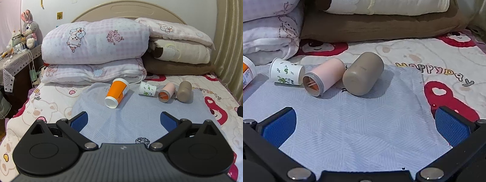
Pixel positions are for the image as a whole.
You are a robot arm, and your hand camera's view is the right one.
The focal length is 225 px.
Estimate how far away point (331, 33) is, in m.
0.769
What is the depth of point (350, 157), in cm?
39.5
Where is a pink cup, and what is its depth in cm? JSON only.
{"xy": [323, 77], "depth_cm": 52.5}
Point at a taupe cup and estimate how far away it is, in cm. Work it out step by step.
Pixel: (363, 74)
Opposite edges: (348, 91), (378, 55)
Size in pixels = √((378 − 348)² + (91 − 55)²) = 47 px
Physical size ≈ 11.9 cm
Distance from the camera = focal length × physical size / size in pixels = 225 × 11.9 / 47 = 57.0 cm
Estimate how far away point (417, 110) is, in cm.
51.3
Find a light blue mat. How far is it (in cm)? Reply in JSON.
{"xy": [353, 130], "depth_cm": 45.7}
